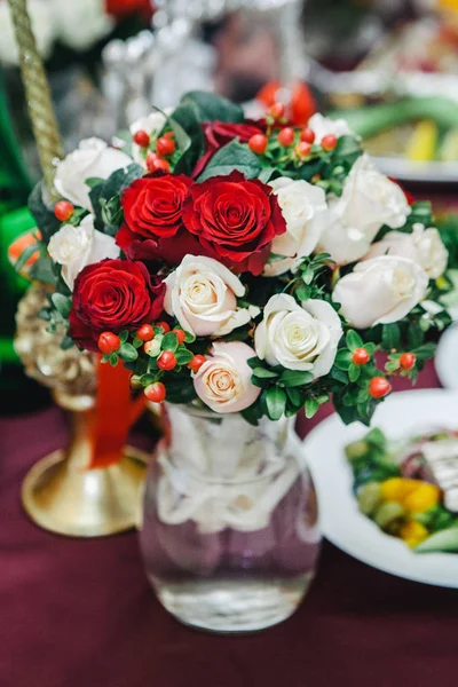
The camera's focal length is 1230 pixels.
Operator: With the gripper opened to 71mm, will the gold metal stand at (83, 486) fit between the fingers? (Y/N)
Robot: N
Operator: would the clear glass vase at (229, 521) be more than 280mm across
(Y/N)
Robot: N
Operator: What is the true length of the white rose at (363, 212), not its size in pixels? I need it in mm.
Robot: 60mm end to end.
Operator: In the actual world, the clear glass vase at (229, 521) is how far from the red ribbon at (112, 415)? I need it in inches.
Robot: approx 6.1in
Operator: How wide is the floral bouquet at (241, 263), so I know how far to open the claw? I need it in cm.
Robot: Maybe 26.0cm.
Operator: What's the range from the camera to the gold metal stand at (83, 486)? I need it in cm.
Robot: I'd estimate 96.1cm.
